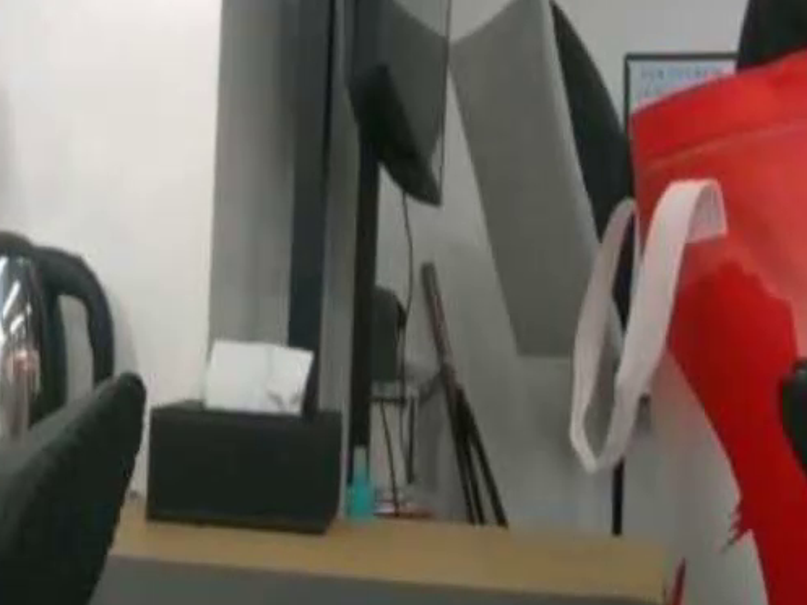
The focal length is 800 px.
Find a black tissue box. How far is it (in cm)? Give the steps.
Location: (228, 467)
Edges: (150, 461), (342, 473)
Apparent span = √((342 − 150)² + (473 − 461)²) = 192 px
Real span ≈ 20.8 cm
Distance from the camera = focal length × real span / apparent span = 800 × 20.8 / 192 = 86.7 cm
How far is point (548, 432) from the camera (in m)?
3.168
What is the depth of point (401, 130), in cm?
110.3
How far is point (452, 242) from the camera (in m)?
3.231
